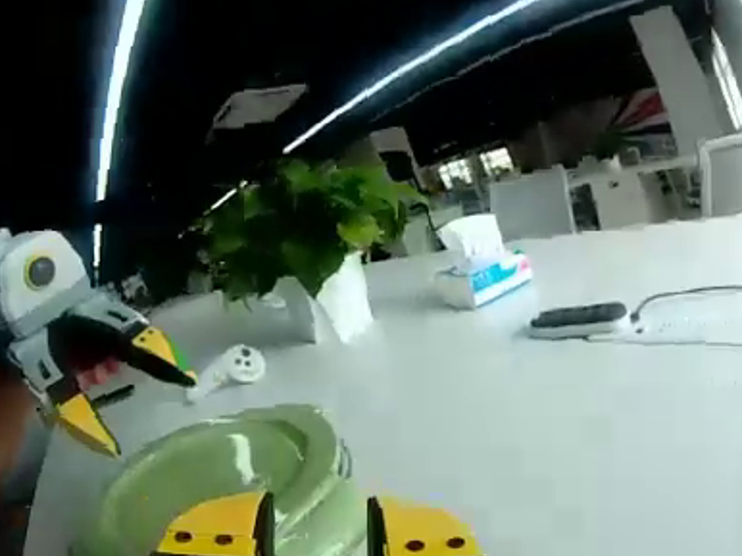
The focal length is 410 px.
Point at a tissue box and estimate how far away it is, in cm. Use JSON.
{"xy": [469, 287], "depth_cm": 58.9}
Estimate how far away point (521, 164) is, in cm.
504.3
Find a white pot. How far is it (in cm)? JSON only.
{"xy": [337, 312], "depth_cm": 68.0}
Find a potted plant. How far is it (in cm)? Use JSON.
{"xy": [291, 235], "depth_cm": 59.7}
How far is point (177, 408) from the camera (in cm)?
58.5
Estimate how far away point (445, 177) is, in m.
5.726
